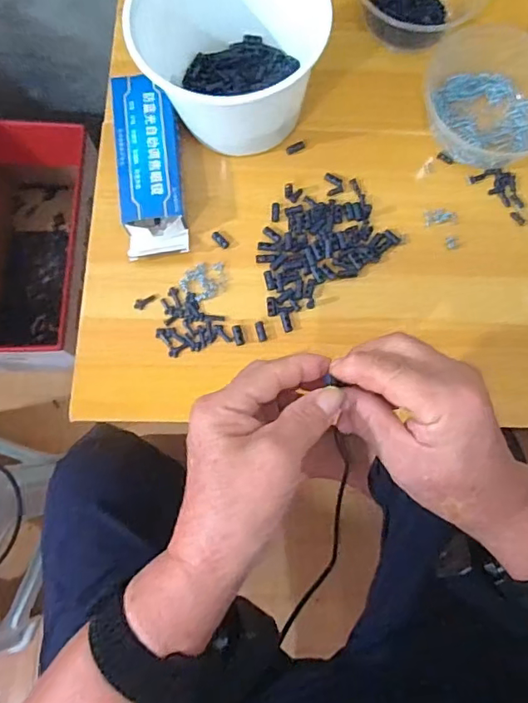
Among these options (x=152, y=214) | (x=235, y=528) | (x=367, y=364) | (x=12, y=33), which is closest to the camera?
(x=235, y=528)

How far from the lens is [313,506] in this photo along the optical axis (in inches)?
37.18

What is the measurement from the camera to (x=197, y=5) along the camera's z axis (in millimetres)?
468

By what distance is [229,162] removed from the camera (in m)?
0.517

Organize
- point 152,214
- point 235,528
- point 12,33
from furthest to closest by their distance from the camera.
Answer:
point 12,33 → point 152,214 → point 235,528

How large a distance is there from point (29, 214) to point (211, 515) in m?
0.887

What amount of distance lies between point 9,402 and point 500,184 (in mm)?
955

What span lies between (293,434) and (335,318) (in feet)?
0.736

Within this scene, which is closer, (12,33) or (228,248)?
(228,248)

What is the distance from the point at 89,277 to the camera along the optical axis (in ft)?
1.643

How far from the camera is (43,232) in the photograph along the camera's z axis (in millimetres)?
995

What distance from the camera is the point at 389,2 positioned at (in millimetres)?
538

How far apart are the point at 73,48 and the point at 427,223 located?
0.649m

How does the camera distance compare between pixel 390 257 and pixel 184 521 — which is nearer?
pixel 184 521

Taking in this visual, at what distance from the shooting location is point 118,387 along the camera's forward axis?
475 millimetres

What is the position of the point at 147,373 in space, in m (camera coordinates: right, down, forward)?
(-0.104, 0.019, 0.480)

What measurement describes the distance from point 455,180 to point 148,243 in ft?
1.014

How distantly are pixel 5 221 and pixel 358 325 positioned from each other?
749mm

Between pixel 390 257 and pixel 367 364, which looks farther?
pixel 390 257

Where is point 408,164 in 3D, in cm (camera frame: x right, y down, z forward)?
(14.6, -18.8, 51.3)

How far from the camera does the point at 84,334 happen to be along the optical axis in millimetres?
486

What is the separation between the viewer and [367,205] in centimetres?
49.8

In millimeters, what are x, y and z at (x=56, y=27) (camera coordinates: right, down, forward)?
(-310, -485, 780)
